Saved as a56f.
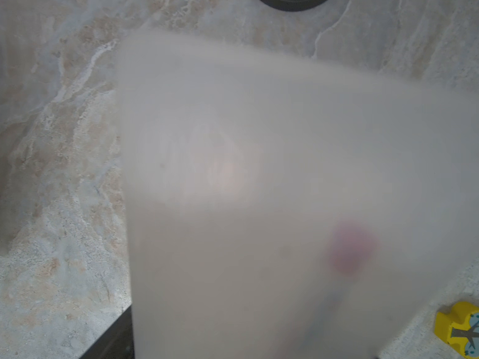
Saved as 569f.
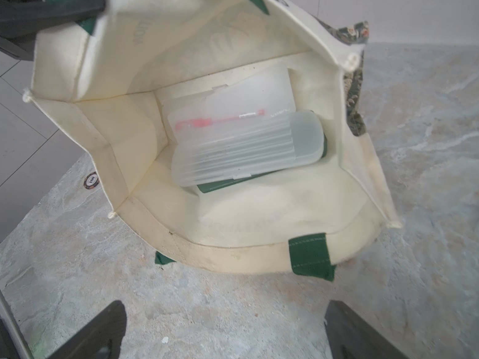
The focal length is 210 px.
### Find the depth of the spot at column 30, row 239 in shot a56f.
9.0 inches

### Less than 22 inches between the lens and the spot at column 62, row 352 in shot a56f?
Yep

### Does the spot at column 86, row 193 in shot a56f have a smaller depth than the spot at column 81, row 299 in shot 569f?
Yep

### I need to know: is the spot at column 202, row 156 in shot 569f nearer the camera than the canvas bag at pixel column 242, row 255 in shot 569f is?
Nope

